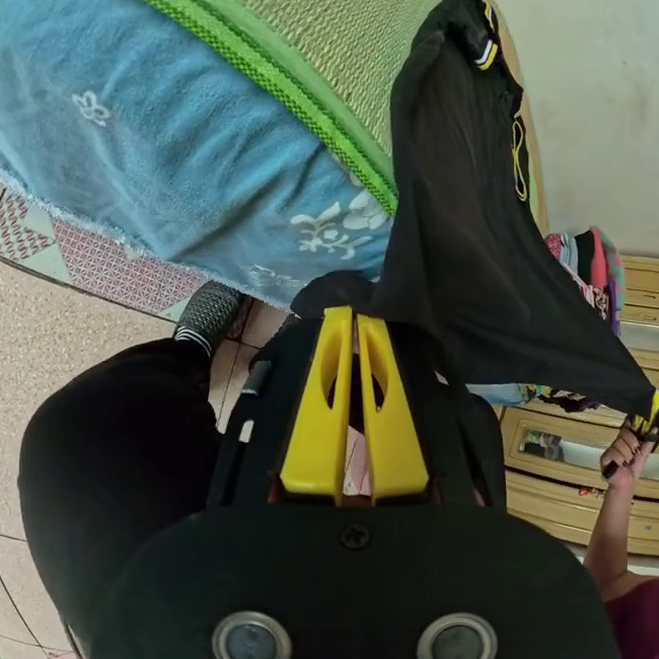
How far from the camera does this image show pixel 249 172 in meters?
0.185

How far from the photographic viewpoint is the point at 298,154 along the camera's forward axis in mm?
173

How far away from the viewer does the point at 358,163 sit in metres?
0.182

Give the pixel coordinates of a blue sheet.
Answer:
(119, 120)

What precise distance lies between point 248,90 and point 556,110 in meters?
1.864

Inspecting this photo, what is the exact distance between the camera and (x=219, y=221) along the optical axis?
0.248 m

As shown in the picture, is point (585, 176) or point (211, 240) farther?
point (585, 176)

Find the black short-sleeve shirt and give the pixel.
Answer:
(463, 231)

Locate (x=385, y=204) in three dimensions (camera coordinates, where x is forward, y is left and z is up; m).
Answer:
(0.213, -0.044, 0.101)

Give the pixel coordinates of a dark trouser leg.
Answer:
[119,454]

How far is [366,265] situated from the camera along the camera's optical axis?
299mm

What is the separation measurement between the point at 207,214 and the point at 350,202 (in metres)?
0.128

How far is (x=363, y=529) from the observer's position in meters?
0.050

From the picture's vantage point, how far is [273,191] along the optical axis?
0.204 meters

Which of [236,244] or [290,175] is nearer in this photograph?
[290,175]

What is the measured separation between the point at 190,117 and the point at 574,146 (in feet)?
6.909

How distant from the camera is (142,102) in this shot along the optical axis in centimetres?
11.9

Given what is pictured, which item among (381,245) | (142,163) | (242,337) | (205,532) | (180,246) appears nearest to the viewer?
(205,532)

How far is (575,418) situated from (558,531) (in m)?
1.026

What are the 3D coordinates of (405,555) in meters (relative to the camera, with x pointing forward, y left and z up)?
(0.045, -0.014, -0.045)
